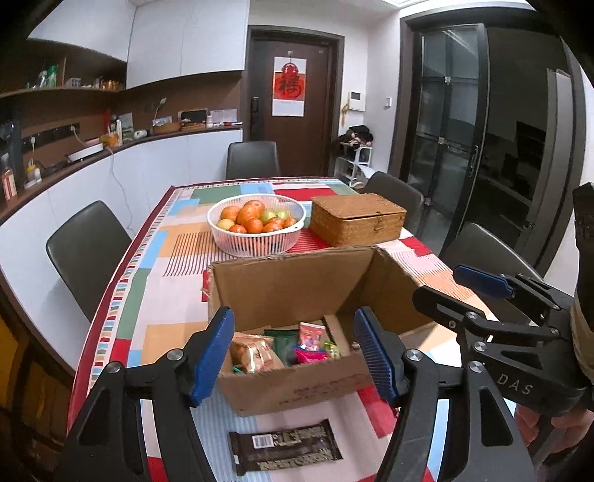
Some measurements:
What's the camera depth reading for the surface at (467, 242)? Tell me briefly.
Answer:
From where the picture was taken, the surface at (467, 242) is about 56.1 centimeters away.
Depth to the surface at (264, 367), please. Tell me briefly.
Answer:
Measured from the camera, the surface at (264, 367) is 25.2 centimeters away.
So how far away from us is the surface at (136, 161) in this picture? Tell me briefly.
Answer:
Measured from the camera, the surface at (136, 161) is 136.6 centimeters away.
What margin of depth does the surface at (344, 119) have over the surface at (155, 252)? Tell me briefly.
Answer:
The extra depth of the surface at (344, 119) over the surface at (155, 252) is 149.4 centimeters.
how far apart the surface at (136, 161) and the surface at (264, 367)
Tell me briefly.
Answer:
The real-world distance between the surface at (136, 161) and the surface at (264, 367) is approximately 184.4 centimeters.
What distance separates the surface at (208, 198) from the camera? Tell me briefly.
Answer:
Looking through the camera, the surface at (208, 198) is about 85.1 centimeters away.
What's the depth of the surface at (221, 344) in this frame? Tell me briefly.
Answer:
The distance between the lens and the surface at (221, 344) is 9.6 centimeters.
